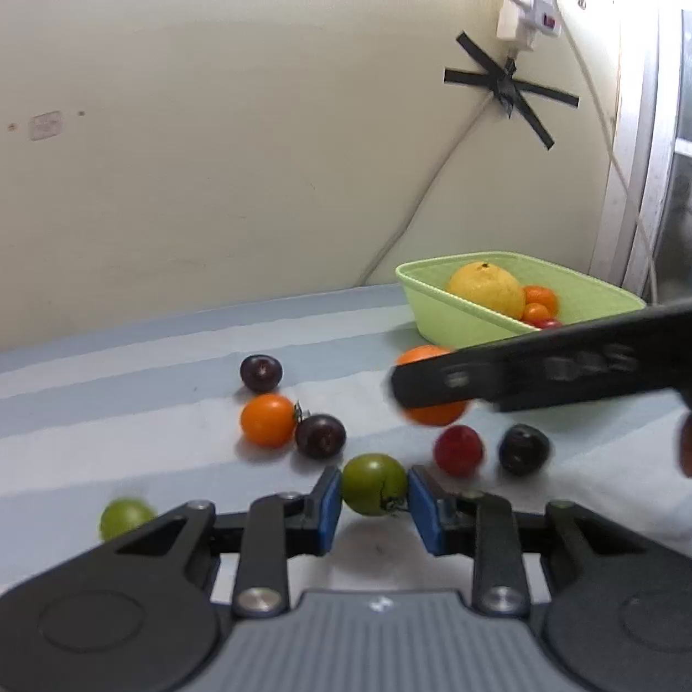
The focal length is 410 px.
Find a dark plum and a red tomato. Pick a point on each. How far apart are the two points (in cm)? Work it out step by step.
Dark plum: pixel (320, 436), depth ≈ 20.0 cm
Red tomato: pixel (458, 448), depth ≈ 19.3 cm
Offset in the image plane ≈ 6.7 cm
Depth offset = 20.0 - 19.3 = 0.7 cm
Straight-line distance = sqrt(offset in the image plane^2 + depth offset^2) = sqrt(6.7^2 + 0.7^2) = 6.7 cm
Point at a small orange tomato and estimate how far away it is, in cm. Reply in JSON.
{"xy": [267, 418], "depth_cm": 20.4}
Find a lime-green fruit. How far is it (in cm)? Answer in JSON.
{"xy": [124, 516], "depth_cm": 13.6}
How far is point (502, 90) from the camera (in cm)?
38.7
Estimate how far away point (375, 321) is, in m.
0.363
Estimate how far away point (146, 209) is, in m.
0.316
